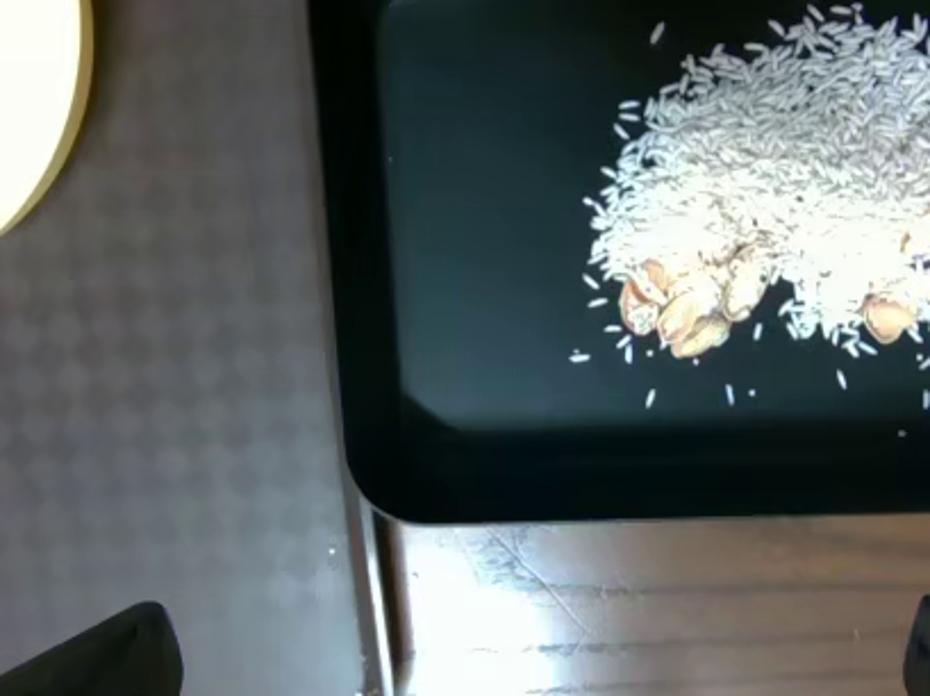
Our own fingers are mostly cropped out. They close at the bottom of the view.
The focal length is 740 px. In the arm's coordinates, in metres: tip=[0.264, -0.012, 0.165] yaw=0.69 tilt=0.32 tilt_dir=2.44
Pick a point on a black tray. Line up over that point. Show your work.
Black tray: at (476, 80)
Going straight down, the gripper lands at: (558, 435)
Error right in the picture ≈ -0.029 m
Error up in the picture ≈ 0.124 m
Picture right, in the arm's axes = (cos(yaw), sin(yaw)) = (cos(0.69), sin(0.69)) = (0.771, 0.637)
Picture up, in the arm's axes = (-sin(yaw), cos(yaw)) = (-0.637, 0.771)
Move = error right × picture right + error up × picture up = -0.029 × (0.771, 0.637) + 0.124 × (-0.637, 0.771) = (-0.101, 0.077) m
New position = tip + move = (0.264, -0.012) + (-0.101, 0.077) = (0.163, 0.065) m
Length of the move = √((-0.101)² + 0.077²) = 0.127 m
Lined up before moving (within 0.02 m)? 0.127 ≥ 0.02, so no
